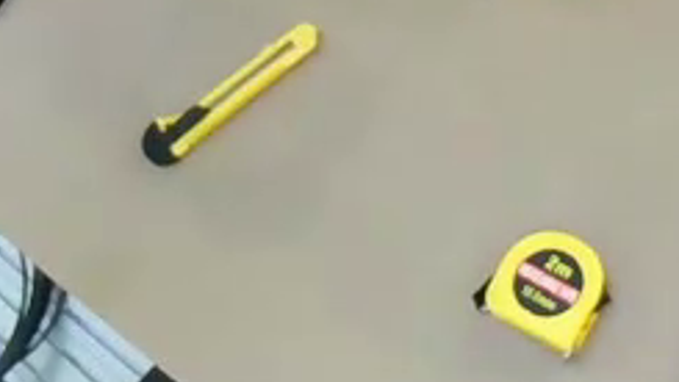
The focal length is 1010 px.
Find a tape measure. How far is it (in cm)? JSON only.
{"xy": [544, 289], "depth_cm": 53.6}
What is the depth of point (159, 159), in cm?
67.3
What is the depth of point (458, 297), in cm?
57.5
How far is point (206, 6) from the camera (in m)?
0.724
